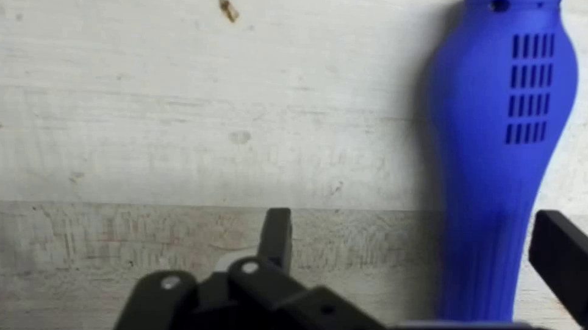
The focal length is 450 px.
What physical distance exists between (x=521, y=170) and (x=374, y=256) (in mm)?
79

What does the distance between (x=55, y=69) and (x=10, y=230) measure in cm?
7.1

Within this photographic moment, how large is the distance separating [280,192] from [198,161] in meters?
0.04

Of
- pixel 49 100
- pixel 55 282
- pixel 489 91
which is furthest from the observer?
pixel 55 282

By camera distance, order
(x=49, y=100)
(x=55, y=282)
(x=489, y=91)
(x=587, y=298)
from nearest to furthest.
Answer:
(x=587, y=298) → (x=489, y=91) → (x=49, y=100) → (x=55, y=282)

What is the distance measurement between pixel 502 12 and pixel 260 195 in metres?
0.12

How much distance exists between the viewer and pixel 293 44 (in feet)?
0.58

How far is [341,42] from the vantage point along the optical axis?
177 millimetres

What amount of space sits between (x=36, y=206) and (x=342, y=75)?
0.14 meters

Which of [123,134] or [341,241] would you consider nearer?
[123,134]

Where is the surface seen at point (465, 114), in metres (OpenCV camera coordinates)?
(0.063, -0.019, 0.162)

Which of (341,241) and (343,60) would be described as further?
(341,241)

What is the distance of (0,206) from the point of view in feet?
0.62

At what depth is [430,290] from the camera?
220 millimetres

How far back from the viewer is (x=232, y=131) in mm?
185

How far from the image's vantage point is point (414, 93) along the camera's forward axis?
0.609ft

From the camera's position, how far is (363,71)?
181 mm

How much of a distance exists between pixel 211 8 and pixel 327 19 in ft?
0.14

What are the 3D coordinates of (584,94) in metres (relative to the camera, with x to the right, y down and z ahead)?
(0.130, -0.032, 0.192)

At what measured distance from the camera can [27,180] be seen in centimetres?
18.6

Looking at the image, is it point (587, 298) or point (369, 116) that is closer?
point (587, 298)

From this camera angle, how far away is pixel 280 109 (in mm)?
184

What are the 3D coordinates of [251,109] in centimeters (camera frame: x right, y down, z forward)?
(-1.7, -2.2, 18.3)
